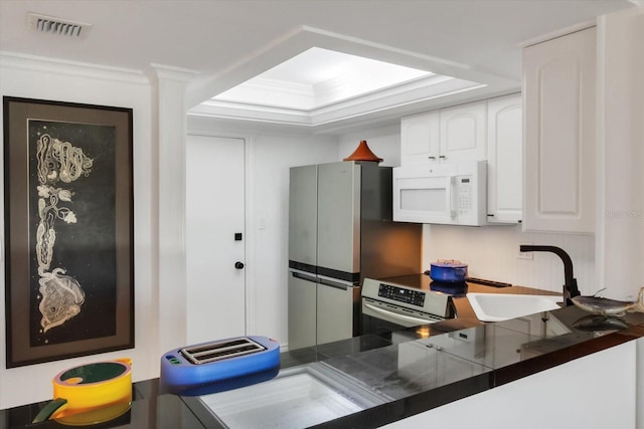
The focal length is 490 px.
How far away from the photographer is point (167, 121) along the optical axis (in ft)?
7.82

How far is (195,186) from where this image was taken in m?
4.00

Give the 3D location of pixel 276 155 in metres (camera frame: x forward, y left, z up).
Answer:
(4.36, 0.41, 0.53)

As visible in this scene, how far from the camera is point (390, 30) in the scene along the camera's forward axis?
71.0 inches

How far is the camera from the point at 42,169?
7.09ft

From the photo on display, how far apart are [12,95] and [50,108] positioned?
5.9 inches

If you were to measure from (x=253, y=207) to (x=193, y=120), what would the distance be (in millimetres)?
946

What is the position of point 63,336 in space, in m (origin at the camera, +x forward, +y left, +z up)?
(2.25, 1.19, -0.56)

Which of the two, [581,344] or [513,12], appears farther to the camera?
[513,12]

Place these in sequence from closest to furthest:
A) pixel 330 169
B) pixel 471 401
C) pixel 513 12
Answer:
pixel 471 401, pixel 513 12, pixel 330 169

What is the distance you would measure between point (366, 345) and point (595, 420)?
0.77 m

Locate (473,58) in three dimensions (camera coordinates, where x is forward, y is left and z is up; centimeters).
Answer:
(215, -67, 69)

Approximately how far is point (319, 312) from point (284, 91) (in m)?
1.77

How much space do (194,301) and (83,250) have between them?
6.10 ft

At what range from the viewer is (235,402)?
1010 mm

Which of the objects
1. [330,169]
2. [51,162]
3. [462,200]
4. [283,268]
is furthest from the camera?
[283,268]

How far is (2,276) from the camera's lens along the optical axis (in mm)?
2104

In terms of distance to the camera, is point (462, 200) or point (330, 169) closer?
point (462, 200)

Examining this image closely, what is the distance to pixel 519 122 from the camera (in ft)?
9.11

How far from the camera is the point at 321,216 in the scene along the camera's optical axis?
375cm

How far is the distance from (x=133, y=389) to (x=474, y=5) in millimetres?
1512

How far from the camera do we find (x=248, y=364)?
1.17 meters
